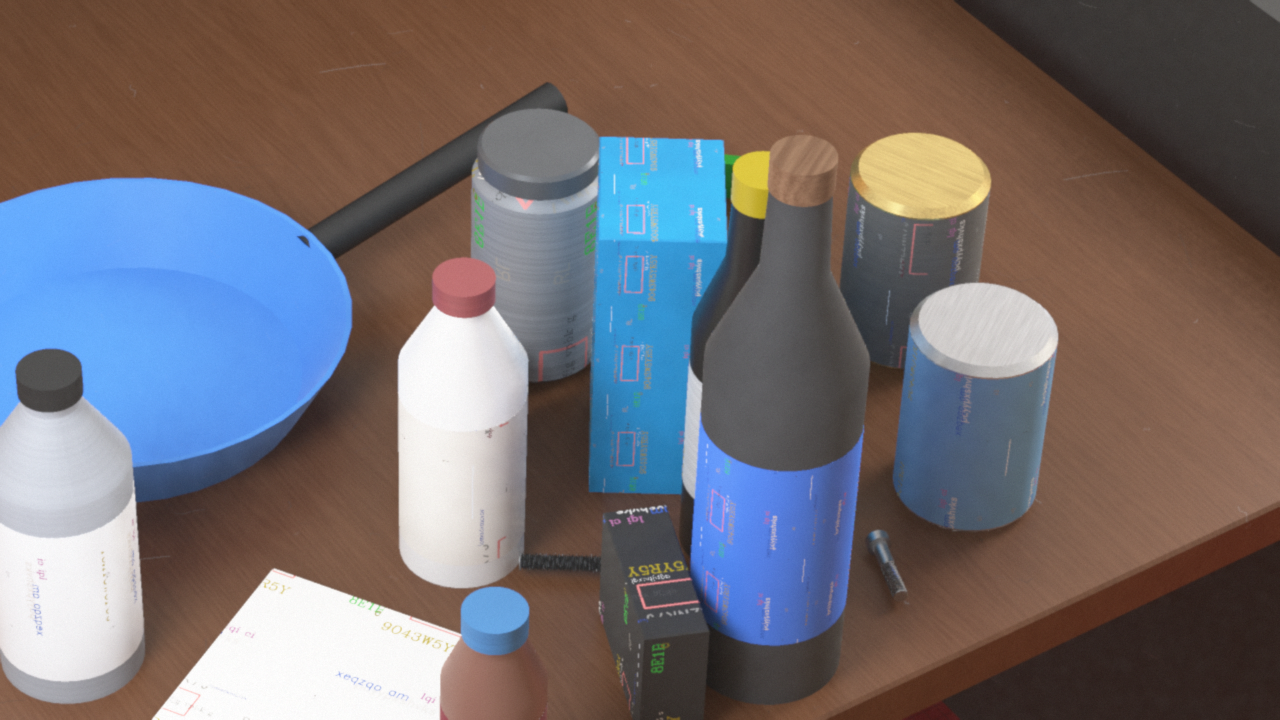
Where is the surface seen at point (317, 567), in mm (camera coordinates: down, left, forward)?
(104, 161, 1798)

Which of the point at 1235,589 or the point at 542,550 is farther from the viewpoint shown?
the point at 1235,589

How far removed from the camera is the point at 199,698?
170.4 centimetres

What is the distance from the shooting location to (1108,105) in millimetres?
2187

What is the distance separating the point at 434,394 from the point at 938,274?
31.4 cm

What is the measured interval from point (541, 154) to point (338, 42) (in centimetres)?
34.7

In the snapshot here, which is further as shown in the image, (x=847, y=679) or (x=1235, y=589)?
(x=1235, y=589)

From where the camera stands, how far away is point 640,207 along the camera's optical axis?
1763 mm

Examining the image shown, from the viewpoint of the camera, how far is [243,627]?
1.742 meters

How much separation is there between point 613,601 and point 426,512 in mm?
104

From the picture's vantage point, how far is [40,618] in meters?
1.683

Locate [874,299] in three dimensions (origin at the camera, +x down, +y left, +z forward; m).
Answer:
(-0.032, -0.124, 1.906)

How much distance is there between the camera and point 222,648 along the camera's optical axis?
1730 millimetres

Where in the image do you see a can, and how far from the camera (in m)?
(909, 233), 1.870 m

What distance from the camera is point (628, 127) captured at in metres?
2.096

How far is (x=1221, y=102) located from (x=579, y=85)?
0.376 meters

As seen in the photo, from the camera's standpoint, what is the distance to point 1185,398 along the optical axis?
1.925 metres
